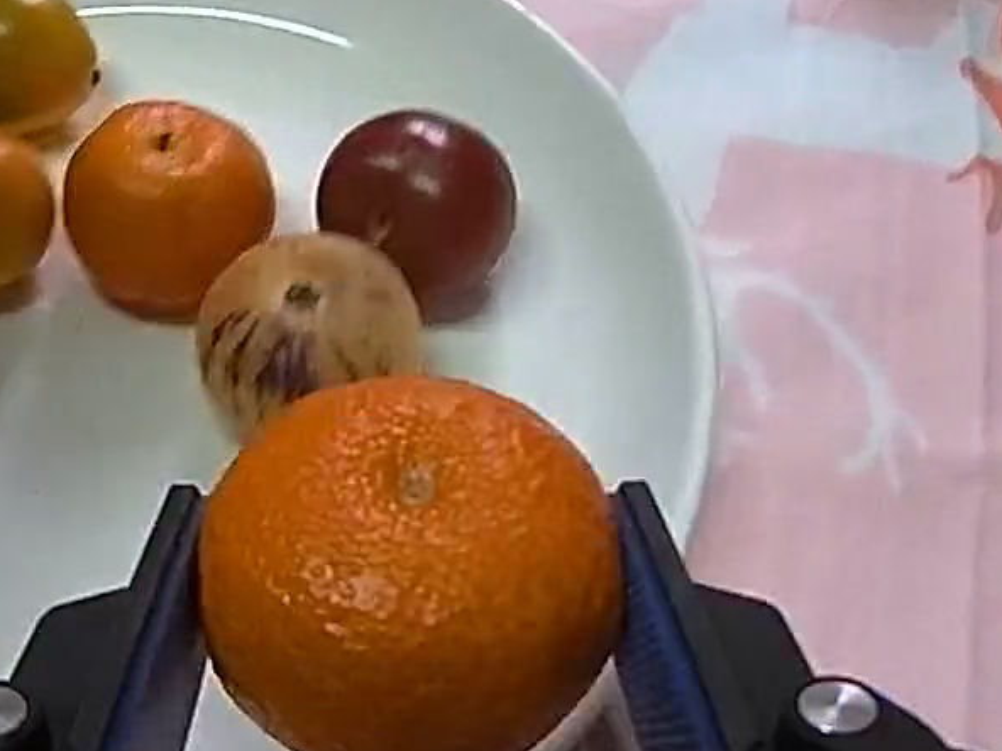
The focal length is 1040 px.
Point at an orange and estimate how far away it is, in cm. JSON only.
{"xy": [413, 582], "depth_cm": 9.4}
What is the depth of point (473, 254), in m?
0.207
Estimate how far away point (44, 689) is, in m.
0.078
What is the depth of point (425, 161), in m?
0.204
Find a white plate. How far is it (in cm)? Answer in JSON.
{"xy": [0, 460], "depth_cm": 19.8}
